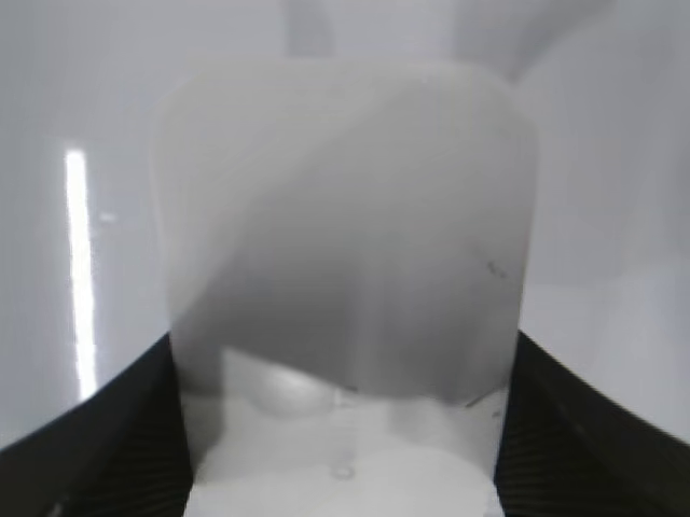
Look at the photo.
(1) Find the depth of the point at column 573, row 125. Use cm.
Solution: 18.3 centimetres
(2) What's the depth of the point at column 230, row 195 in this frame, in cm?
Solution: 8.2 centimetres
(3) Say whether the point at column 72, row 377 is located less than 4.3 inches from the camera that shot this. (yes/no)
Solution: No
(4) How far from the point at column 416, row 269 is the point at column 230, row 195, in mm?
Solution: 32 millimetres
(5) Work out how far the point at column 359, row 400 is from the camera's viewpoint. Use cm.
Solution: 9.6 centimetres
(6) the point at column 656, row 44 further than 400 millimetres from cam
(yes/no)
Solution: No
